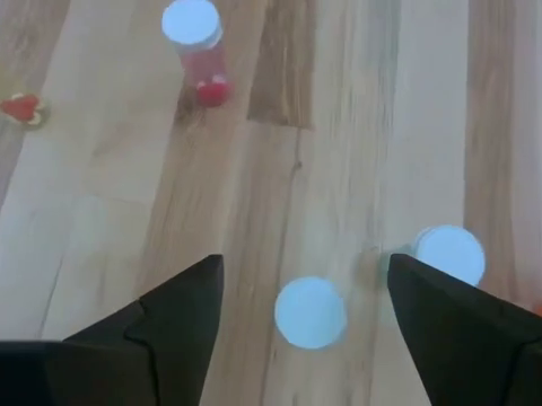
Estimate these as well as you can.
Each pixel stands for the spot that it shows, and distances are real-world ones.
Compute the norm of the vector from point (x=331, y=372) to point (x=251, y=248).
8 centimeters
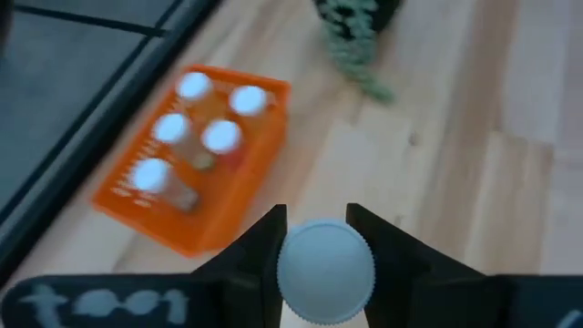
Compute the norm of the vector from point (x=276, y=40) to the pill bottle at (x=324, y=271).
33 centimeters
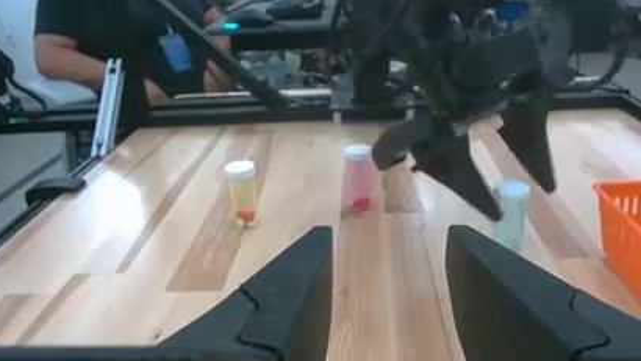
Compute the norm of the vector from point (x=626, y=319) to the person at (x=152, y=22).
76 centimeters
